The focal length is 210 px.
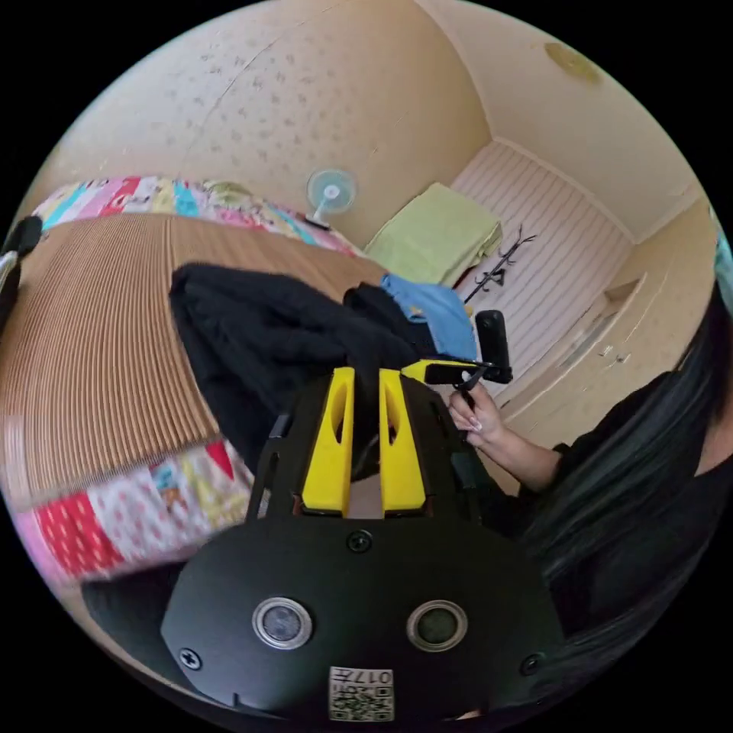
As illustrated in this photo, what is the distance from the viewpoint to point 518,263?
2035 mm

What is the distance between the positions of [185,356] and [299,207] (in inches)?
76.76

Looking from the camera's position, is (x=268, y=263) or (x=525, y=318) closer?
(x=268, y=263)

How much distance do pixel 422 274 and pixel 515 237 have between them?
1378 millimetres

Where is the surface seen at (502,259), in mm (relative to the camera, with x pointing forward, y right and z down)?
(2036, 1554, -1376)

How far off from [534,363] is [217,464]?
9.544ft

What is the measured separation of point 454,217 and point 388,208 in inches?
30.54

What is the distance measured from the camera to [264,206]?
3.717 ft

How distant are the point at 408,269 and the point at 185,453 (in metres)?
2.48

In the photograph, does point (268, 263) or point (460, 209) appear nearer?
point (268, 263)

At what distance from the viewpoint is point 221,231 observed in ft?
1.90

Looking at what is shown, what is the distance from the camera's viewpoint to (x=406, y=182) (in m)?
1.84

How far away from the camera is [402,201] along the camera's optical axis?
2066mm

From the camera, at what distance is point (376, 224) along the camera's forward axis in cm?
219.6

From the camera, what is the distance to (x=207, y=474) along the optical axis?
18.7 cm

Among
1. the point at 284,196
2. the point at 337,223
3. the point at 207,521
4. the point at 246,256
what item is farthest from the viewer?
the point at 337,223

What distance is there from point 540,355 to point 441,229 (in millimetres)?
1871

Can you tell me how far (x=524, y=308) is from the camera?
2114 mm

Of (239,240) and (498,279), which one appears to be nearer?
(239,240)

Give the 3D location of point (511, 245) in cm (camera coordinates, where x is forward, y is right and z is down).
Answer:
(200.7, 172.4, -159.5)

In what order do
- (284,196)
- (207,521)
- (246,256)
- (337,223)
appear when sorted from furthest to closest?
(337,223) → (284,196) → (246,256) → (207,521)

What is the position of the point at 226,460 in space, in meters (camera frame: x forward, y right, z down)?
(0.209, -0.171, 0.100)

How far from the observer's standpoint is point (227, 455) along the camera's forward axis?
0.21 meters
